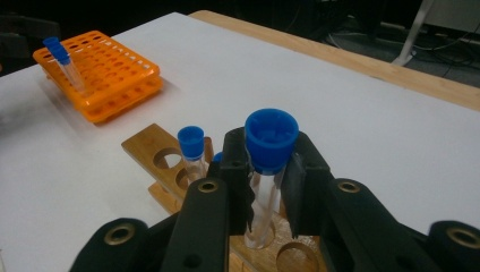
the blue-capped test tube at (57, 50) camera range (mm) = 284
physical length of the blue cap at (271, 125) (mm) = 21
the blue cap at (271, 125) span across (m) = 0.015
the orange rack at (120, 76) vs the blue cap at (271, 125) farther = orange rack
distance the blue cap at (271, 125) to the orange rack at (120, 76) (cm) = 34.8
